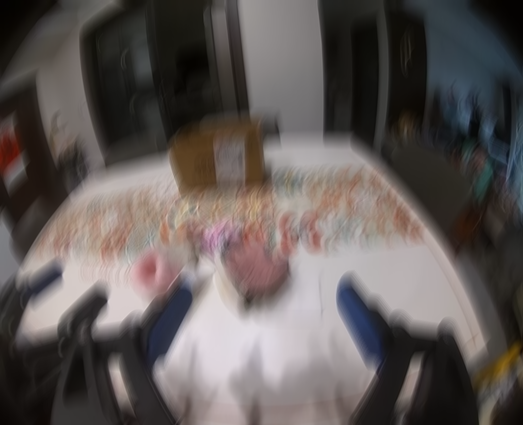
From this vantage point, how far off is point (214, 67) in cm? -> 129.1
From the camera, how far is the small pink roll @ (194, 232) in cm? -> 40.2
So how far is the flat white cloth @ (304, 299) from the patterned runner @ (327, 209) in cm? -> 22.2
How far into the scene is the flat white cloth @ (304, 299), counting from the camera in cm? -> 27.8
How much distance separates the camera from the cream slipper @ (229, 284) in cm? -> 25.6
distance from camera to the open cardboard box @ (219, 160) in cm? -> 45.5
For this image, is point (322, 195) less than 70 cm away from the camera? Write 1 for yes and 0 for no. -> 1
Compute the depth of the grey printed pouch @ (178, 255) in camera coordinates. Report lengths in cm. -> 33.6
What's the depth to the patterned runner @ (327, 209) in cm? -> 42.8
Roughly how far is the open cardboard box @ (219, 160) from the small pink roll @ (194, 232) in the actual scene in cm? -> 18.2
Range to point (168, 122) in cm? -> 146.1
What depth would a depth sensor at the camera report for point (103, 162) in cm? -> 153.6
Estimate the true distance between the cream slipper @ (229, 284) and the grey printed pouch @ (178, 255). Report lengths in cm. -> 13.6
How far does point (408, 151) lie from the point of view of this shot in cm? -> 49.9
